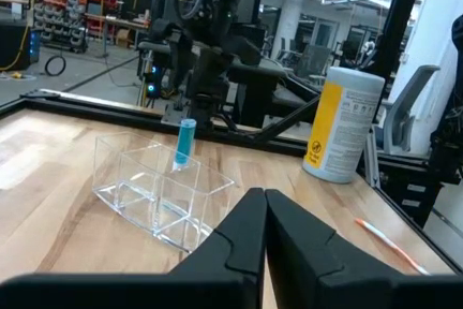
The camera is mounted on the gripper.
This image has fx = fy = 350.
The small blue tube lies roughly 344 millimeters from the fingertips.
